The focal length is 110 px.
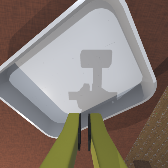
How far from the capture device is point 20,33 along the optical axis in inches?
6.69

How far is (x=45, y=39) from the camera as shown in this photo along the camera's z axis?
0.561 feet

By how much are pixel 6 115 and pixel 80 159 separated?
0.253 meters

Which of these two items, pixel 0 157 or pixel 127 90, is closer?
pixel 127 90

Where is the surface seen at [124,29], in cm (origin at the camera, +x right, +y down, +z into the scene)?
(5.8, -7.9, 15.8)

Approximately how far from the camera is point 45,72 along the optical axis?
198 mm

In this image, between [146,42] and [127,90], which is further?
[127,90]

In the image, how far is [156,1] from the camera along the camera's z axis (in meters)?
0.149

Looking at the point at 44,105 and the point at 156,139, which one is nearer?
the point at 44,105

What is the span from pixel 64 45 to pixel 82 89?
8.7cm

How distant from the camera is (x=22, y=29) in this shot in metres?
0.167

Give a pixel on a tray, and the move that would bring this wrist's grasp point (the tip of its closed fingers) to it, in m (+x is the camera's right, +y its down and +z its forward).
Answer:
[79,67], offset (-0.008, -0.058, 0.107)

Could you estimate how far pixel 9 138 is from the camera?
0.295 meters

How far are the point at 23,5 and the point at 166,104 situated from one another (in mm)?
1663

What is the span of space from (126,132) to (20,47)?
0.982ft

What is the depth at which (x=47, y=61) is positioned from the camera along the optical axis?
7.42 inches

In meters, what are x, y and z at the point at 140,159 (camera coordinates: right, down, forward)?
(1.009, 1.346, 1.942)

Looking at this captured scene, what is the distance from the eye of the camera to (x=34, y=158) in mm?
341
